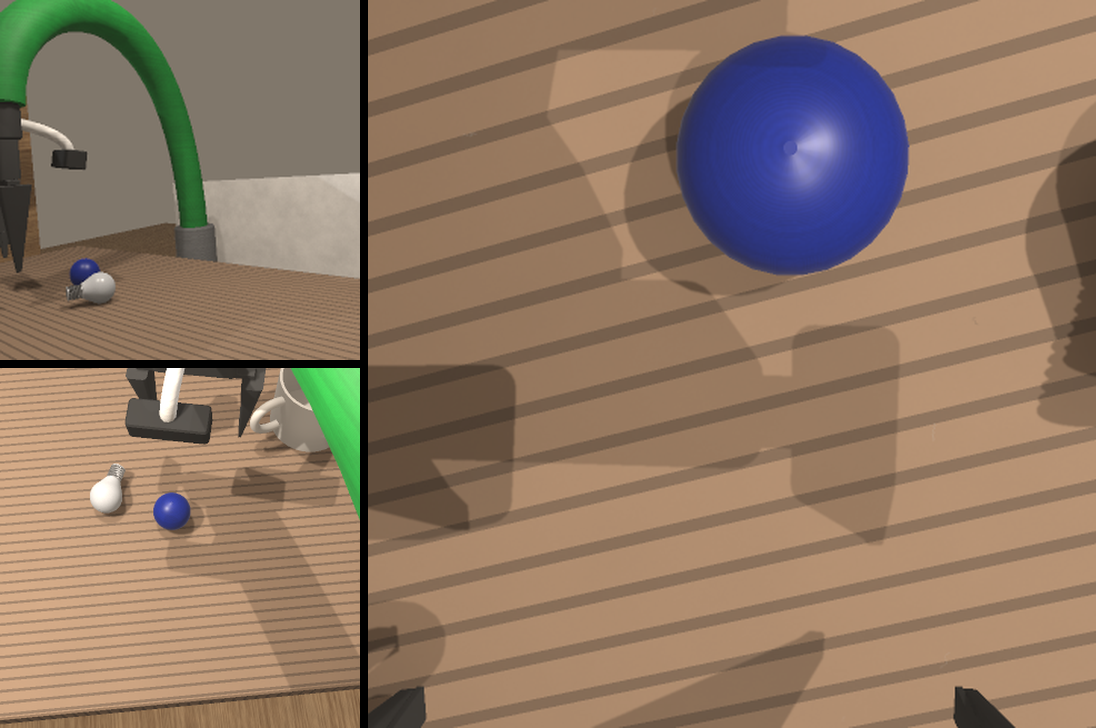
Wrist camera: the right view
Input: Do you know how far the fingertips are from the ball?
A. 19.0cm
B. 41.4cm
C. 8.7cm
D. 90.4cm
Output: C.
